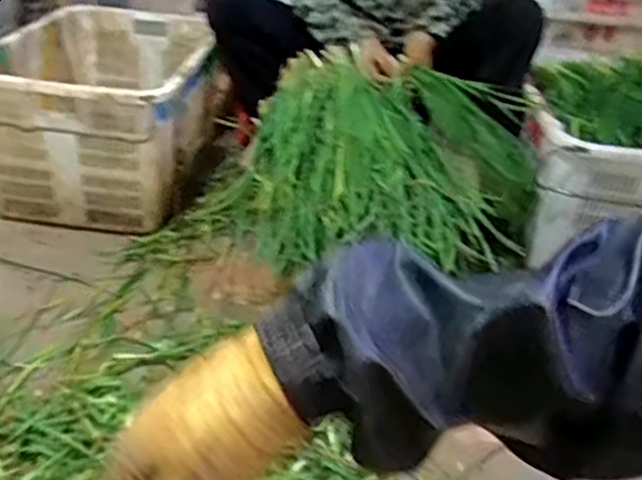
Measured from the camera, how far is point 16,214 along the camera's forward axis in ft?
4.947

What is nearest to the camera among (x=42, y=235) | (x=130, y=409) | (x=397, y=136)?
(x=130, y=409)

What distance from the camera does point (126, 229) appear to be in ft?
4.958

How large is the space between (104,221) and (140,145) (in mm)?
222

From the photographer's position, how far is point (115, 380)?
42.35 inches

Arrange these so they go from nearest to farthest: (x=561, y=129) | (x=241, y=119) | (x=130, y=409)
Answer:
(x=130, y=409), (x=561, y=129), (x=241, y=119)

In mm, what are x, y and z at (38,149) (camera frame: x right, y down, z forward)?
(-599, -192, 1422)

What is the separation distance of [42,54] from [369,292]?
1.649 m

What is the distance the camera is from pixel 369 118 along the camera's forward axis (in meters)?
1.154

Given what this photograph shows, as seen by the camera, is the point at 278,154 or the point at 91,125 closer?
the point at 278,154

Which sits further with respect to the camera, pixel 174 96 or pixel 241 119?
pixel 241 119

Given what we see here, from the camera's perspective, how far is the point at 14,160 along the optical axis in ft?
4.743

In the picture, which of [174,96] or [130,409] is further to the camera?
[174,96]

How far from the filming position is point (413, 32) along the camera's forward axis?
1.527m

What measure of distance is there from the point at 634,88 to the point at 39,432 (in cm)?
138.7

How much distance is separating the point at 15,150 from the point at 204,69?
488 mm

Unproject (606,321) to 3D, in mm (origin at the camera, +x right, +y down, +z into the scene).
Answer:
(118, 34, 285)

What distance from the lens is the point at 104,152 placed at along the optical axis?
1.415 m

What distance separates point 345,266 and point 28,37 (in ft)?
5.130

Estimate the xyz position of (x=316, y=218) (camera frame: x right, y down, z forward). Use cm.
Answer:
(-0.7, -3.4, 107.4)

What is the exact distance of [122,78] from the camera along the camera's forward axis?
1.970 meters

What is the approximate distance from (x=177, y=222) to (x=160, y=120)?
0.809 ft

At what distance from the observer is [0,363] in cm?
114.7
